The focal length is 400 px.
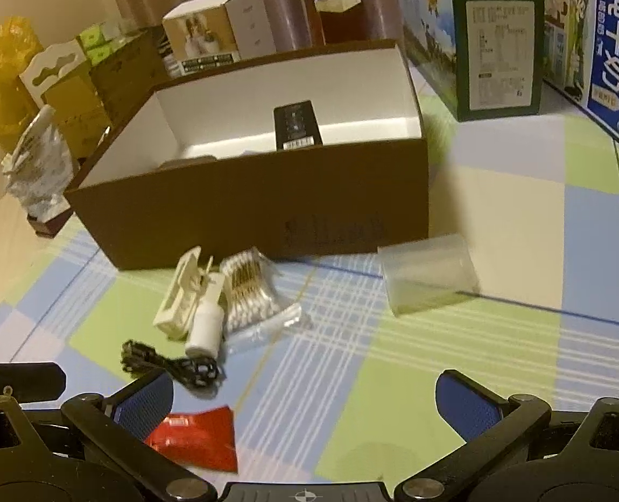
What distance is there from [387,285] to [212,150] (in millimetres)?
357

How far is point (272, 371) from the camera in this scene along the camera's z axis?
1.006 ft

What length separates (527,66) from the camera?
0.42 meters

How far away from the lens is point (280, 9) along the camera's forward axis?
1.40m

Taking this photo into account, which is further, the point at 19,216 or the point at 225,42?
the point at 19,216

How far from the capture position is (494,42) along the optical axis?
0.41 m

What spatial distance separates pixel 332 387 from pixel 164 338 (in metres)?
0.17

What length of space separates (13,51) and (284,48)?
3.683 ft

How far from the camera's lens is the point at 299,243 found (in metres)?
0.37

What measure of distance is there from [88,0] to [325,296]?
2.08 m

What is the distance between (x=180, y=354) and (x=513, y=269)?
0.30m

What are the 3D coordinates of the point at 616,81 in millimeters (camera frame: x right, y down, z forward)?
(388, -223, 367)

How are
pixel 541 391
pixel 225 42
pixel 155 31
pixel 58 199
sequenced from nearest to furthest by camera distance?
pixel 541 391 → pixel 225 42 → pixel 58 199 → pixel 155 31

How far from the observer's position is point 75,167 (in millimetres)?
1152

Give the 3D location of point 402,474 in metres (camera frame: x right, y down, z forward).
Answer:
(0.061, 0.145, 0.229)

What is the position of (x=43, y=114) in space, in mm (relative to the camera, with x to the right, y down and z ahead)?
(-814, -437, 993)

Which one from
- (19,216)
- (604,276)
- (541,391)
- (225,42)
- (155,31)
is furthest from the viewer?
(155,31)

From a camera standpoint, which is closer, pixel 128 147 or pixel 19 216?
pixel 128 147

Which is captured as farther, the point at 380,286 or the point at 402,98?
the point at 402,98

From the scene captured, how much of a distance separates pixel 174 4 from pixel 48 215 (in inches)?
47.04

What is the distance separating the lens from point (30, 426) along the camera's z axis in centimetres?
6.2

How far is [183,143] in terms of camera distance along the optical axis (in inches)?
22.89

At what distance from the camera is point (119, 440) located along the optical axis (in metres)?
0.07
